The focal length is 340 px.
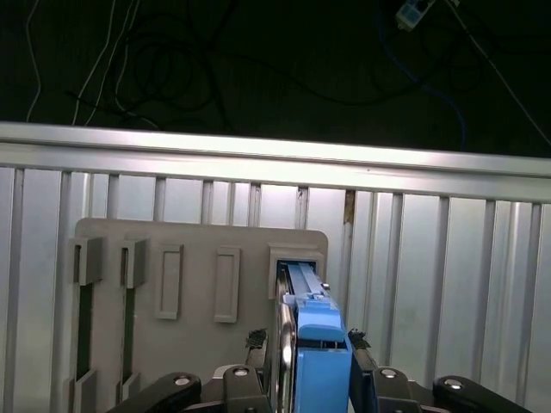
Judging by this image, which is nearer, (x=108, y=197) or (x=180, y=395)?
(x=180, y=395)

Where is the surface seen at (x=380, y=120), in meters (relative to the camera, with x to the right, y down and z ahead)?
(0.341, -0.290, 1.096)

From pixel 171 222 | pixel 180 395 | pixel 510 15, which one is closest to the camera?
pixel 180 395

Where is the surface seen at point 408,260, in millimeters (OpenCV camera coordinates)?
(112, 42, 286)

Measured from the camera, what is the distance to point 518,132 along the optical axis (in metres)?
1.10

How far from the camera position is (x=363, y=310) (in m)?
0.29

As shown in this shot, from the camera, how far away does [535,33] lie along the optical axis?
3.562 feet

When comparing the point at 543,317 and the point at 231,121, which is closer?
the point at 543,317

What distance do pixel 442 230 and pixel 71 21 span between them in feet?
4.37

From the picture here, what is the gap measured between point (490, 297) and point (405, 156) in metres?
0.14

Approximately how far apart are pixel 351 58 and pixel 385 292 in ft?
3.24

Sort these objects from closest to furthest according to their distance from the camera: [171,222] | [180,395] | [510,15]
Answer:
[180,395] < [171,222] < [510,15]

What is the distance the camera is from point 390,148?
0.928 ft

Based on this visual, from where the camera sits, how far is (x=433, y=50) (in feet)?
3.56

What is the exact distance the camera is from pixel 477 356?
28.8 cm

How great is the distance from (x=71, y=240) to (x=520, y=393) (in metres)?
0.39

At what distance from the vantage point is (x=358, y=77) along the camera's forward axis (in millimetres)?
1088

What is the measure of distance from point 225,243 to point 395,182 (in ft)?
0.49

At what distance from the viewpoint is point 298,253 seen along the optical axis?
0.25 metres

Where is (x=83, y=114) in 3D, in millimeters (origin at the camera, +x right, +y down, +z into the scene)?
(-635, -318, 1119)

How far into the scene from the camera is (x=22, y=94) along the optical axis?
1.12 meters

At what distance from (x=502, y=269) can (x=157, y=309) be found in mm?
287
